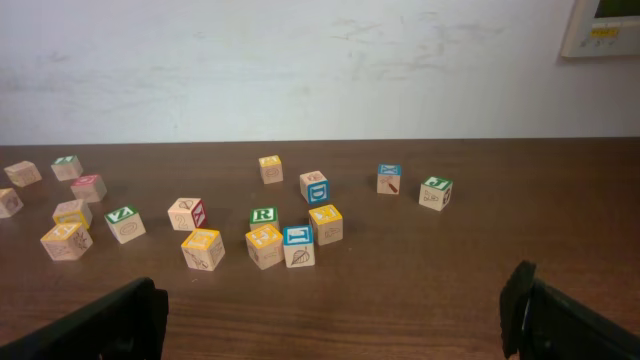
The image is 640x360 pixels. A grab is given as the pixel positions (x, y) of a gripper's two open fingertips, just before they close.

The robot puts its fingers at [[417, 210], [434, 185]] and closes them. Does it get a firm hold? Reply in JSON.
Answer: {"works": true}

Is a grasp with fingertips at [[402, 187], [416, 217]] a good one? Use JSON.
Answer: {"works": false, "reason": "misses"}

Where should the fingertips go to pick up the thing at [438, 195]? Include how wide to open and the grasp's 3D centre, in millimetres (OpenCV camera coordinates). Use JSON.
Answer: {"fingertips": [[411, 195], [457, 202]], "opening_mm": 58, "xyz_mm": [153, 26, 423]}

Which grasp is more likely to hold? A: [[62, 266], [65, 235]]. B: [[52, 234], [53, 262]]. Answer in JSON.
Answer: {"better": "A", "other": "slips"}

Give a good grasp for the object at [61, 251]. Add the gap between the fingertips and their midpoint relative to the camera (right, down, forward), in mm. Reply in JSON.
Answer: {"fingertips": [[40, 251], [90, 250]], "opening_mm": 59, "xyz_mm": [-289, 83, 369]}

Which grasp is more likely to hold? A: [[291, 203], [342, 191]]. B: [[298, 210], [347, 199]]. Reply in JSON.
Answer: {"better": "A", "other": "misses"}

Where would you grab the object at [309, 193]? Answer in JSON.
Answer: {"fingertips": [[296, 197], [331, 188]]}

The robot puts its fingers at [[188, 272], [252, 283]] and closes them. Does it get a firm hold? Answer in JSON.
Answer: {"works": false, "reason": "slips"}

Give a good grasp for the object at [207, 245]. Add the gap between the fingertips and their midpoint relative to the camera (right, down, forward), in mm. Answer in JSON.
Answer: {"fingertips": [[187, 281], [224, 234]], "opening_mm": 75, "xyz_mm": [-119, 83, 350]}

